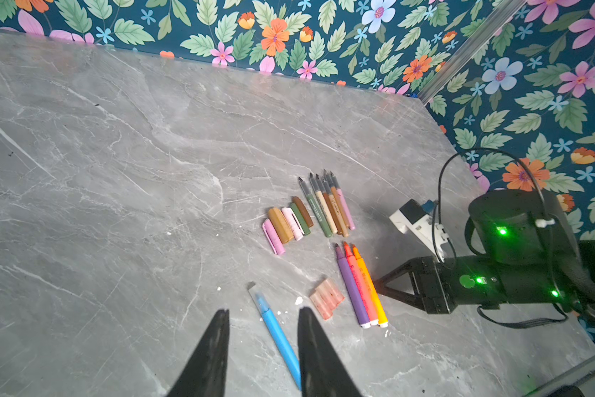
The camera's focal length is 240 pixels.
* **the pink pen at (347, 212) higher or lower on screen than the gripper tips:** Higher
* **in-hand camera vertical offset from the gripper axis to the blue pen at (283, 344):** Down: 223 mm
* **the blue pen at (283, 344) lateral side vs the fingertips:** Right
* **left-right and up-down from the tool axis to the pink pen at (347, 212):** Right: 163 mm, down: 161 mm
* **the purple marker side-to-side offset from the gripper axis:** Right: 146 mm
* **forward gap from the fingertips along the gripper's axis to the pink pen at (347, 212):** 327 mm
